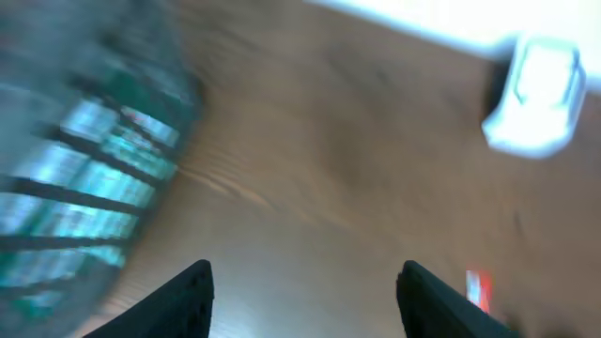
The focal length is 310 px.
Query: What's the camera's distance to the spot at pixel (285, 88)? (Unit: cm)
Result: Approximately 46 cm
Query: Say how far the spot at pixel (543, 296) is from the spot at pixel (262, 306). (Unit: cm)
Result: Approximately 37 cm
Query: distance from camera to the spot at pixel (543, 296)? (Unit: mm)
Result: Approximately 397 mm
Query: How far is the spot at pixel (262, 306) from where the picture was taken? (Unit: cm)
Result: Approximately 38 cm
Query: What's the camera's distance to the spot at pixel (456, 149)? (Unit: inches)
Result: Approximately 17 in
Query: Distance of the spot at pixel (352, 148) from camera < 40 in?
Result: Yes
